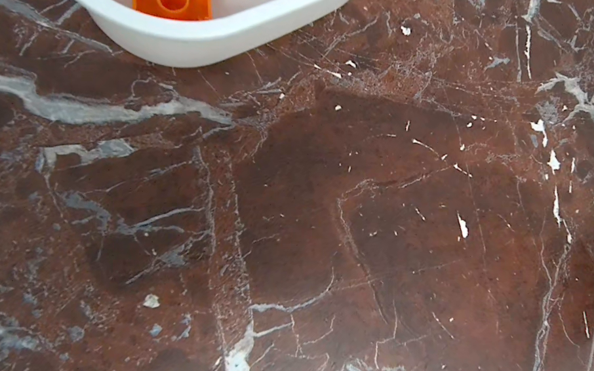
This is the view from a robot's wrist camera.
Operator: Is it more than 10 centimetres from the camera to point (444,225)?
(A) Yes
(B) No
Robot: A
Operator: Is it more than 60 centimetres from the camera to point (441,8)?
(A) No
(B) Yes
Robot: A
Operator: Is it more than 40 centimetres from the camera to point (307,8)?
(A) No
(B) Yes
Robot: A
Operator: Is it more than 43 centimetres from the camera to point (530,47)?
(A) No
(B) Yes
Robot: A
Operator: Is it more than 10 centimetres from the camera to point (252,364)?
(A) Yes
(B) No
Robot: A
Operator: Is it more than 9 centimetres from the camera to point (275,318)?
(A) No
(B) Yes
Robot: B
